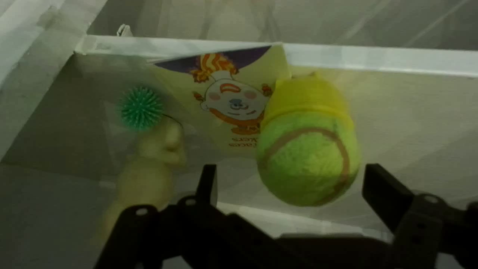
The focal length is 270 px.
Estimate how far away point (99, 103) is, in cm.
28.1
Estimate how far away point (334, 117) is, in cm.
15.7
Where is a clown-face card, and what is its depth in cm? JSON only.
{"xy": [235, 101], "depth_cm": 22.3}
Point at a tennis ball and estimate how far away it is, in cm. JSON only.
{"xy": [308, 164], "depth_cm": 14.7}
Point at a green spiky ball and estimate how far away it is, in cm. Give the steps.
Position in the image: (141, 108)
Edge pixels: (120, 115), (162, 101)
Span in the image = √((162 - 120)² + (115 - 101)²) = 44 px
True span ≈ 3.7 cm
Distance = focal length × true span / span in the image = 270 × 3.7 / 44 = 22.7 cm
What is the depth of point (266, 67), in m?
0.181
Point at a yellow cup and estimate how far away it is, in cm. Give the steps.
Position in the image: (310, 95)
Edge pixels: (269, 100), (344, 101)
Span in the image = √((344 - 269)² + (101 - 100)²) = 75 px
True span ≈ 4.8 cm
Distance = focal length × true span / span in the image = 270 × 4.8 / 75 = 17.3 cm
